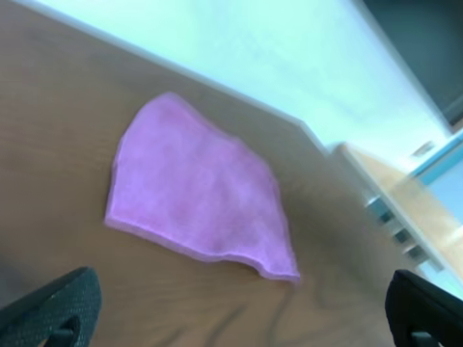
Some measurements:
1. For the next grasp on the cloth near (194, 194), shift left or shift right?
Left for the cloth near (194, 194).
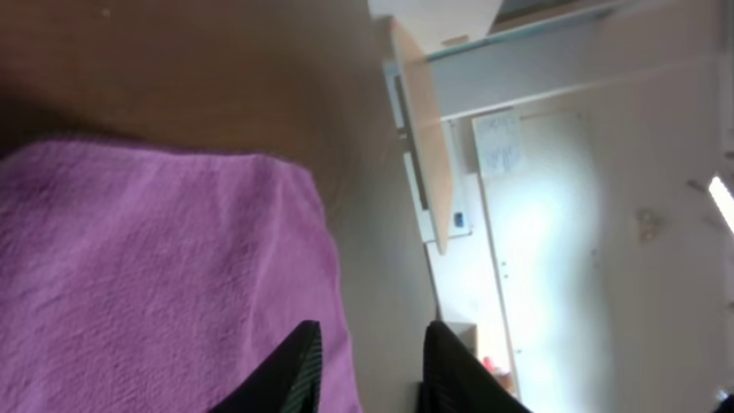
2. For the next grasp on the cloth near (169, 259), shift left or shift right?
Left for the cloth near (169, 259).
